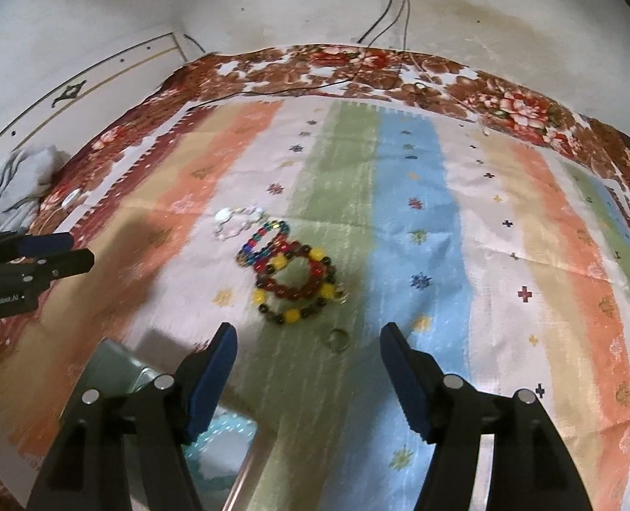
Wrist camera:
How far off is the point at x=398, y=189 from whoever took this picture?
35.8 cm
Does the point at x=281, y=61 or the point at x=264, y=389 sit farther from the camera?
the point at x=281, y=61
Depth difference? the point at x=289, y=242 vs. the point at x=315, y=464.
14.3 cm
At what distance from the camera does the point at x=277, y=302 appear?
25.9 cm
